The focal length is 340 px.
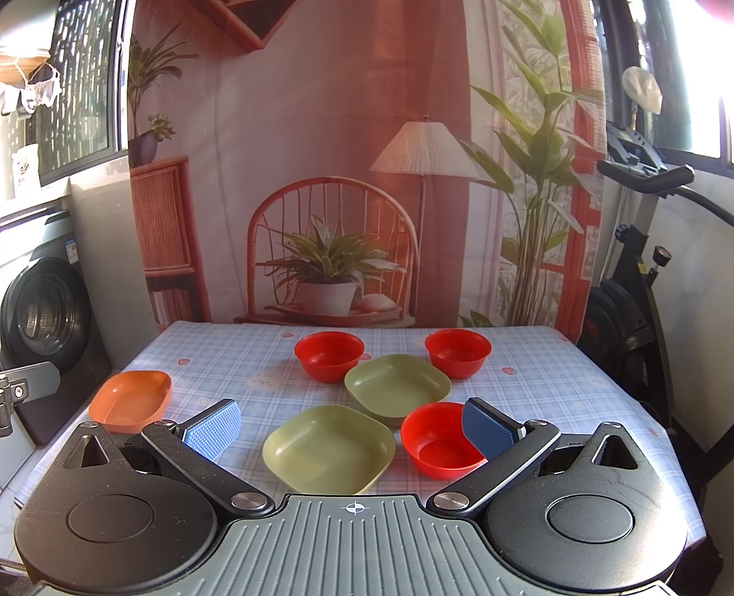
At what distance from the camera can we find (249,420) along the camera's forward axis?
0.48 meters

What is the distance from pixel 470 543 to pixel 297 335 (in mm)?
689

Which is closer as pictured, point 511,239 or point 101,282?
point 511,239

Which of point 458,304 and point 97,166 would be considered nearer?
point 458,304

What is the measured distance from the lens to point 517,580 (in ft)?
0.12

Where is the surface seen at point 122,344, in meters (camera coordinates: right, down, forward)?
(-1.129, 0.119, 1.404)

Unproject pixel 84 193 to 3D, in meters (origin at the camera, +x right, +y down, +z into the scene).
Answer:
(-1.169, -0.553, 1.072)

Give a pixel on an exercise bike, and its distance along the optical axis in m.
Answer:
(642, 257), 0.667 m

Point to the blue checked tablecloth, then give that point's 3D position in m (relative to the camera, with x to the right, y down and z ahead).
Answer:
(230, 367), at (-0.230, 0.087, 0.609)

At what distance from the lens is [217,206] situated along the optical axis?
2.437 ft

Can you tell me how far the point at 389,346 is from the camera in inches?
26.46

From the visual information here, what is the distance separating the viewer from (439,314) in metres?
0.86

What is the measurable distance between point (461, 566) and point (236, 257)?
2.765 ft

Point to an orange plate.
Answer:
[131,401]

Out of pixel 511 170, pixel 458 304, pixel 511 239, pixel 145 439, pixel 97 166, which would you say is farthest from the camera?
pixel 97 166

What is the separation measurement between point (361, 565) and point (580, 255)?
94.0 cm

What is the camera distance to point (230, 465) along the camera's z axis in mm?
397

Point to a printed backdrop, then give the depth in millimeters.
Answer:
[330,184], 714 millimeters

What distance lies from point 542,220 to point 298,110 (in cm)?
62.3

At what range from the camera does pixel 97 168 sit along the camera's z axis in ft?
3.39

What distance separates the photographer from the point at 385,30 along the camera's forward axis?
54.4cm
